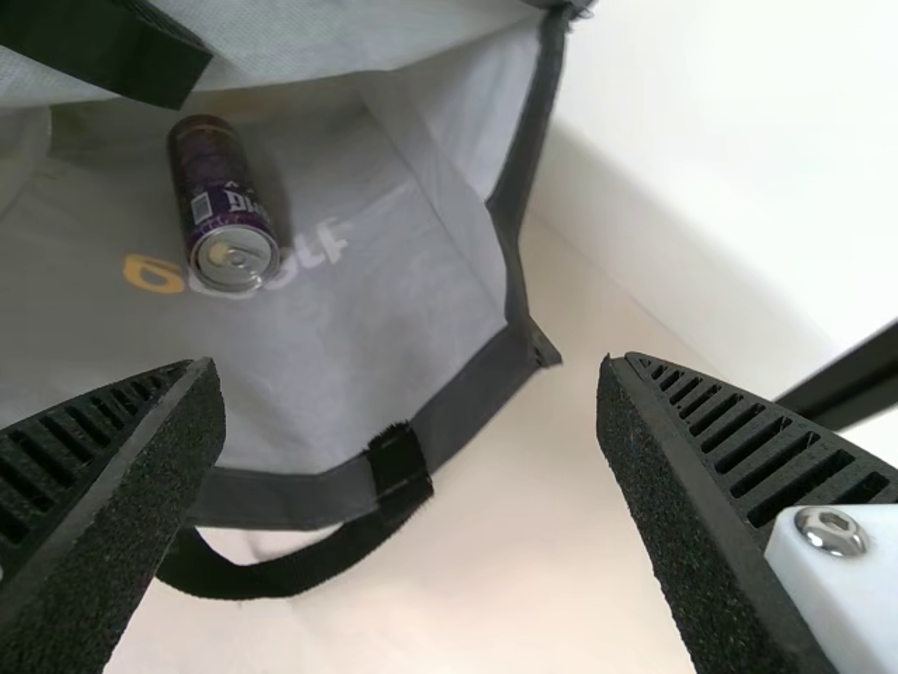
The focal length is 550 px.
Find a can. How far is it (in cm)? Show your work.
Location: (226, 225)
Endpoints: (180, 215), (255, 192)
Size in pixels = √((255 - 180)² + (215 - 192)²) = 78 px
Actual size ≈ 5.2 cm
Depth = focal length × actual size / size in pixels = 550 × 5.2 / 78 = 36.7 cm
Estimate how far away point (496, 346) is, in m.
0.235
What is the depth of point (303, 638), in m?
0.313
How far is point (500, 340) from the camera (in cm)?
23.4
